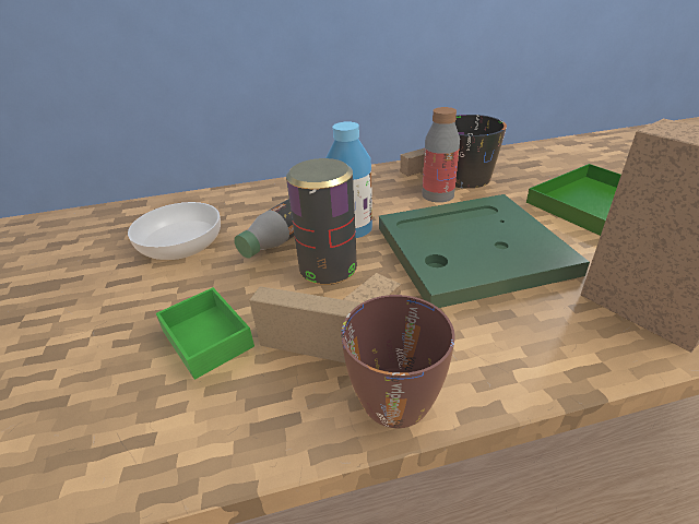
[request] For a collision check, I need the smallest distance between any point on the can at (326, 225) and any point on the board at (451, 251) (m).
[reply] 0.05 m
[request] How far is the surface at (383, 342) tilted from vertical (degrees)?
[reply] 11°
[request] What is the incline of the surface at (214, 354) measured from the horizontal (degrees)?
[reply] 89°
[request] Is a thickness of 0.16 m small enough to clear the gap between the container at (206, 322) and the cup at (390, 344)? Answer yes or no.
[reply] no
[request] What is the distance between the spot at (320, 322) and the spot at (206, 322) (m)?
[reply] 0.14 m
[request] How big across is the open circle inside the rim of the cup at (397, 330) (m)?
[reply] 0.08 m
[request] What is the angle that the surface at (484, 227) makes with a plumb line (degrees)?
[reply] 90°
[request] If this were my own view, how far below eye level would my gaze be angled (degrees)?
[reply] 35°
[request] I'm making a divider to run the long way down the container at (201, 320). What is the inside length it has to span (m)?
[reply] 0.07 m
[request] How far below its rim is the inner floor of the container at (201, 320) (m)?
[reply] 0.02 m
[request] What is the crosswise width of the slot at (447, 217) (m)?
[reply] 0.02 m
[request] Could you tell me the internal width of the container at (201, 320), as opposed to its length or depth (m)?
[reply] 0.05 m
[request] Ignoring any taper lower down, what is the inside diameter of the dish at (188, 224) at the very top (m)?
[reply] 0.11 m
